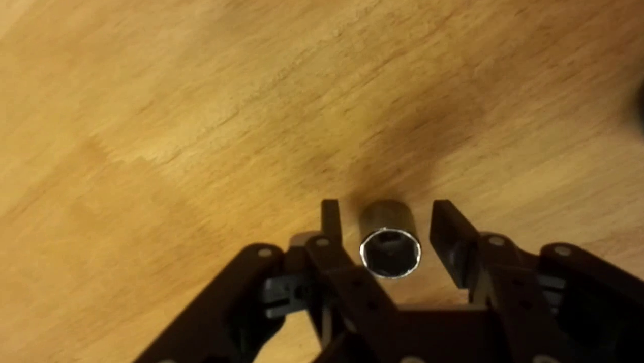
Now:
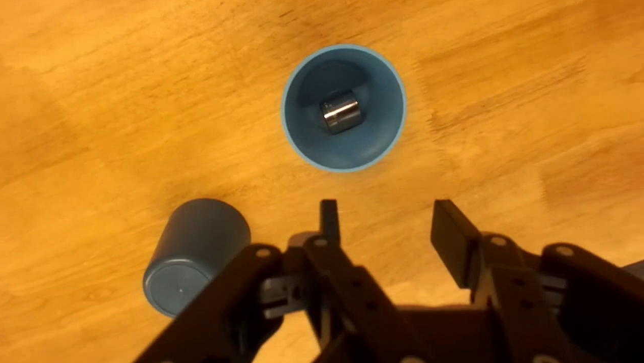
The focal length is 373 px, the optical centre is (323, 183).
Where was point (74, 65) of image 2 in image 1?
[206, 144]
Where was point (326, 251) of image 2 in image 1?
on the gripper
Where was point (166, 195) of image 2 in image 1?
hidden
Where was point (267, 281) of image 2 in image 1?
on the gripper
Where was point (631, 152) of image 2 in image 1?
out of view
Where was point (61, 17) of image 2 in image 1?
[177, 73]
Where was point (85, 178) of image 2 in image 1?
hidden
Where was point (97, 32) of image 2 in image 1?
[233, 86]
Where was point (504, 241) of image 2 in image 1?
on the gripper
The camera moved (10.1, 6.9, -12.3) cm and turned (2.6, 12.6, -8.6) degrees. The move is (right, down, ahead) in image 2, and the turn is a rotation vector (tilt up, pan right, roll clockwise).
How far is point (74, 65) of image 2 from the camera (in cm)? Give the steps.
In image 1: (206, 144)
Lens distortion: small
With the camera's turn undone = (206, 144) rotated by (-2.6, -12.6, 8.6) degrees = (116, 133)
Disparity in y = 133 − 65 = 68 px
Pixels from centre = 133 − 183 = -50 px
Depth = (focal length × move down − pixels from centre × move ahead) / disparity = (373 × 6.9 − (-50) × (-12.3)) / 68 = (2573.7 − 615) / 68 = 1958.7 / 68 = 28.8 cm
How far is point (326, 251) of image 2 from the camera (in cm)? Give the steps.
In image 1: it moves with the camera, so can't triangulate
Depth ≈ 12.0 cm
